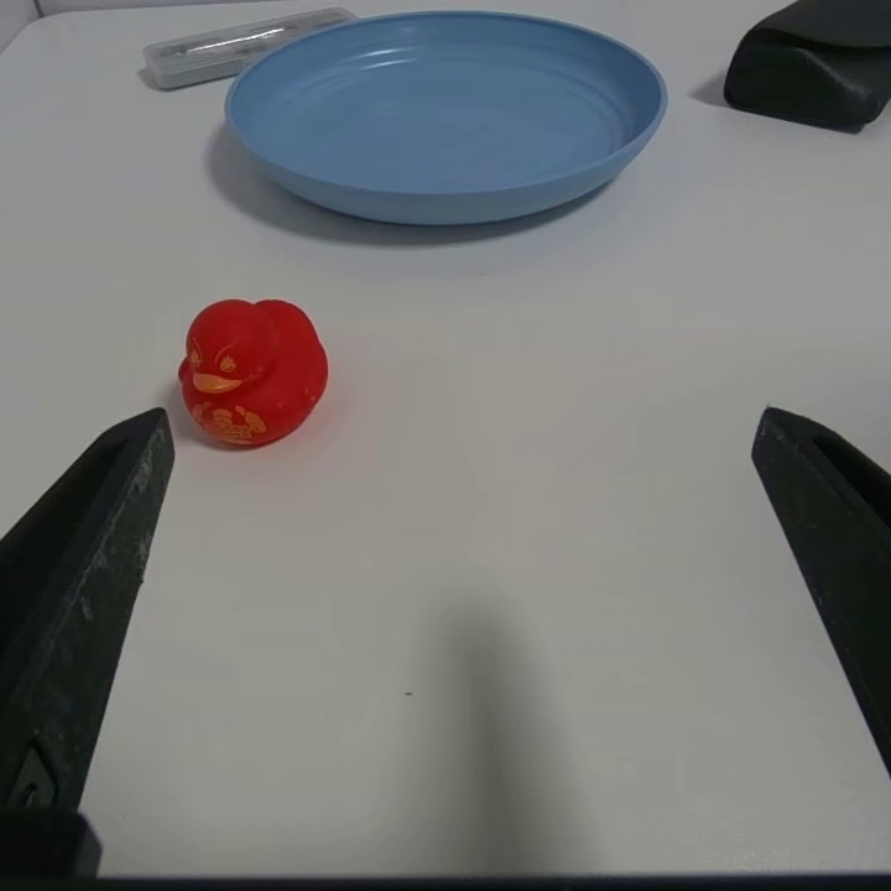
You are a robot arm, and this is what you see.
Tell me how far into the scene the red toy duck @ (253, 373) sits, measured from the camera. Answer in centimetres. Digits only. 23.1
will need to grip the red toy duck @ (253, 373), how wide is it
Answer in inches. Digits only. 1.8
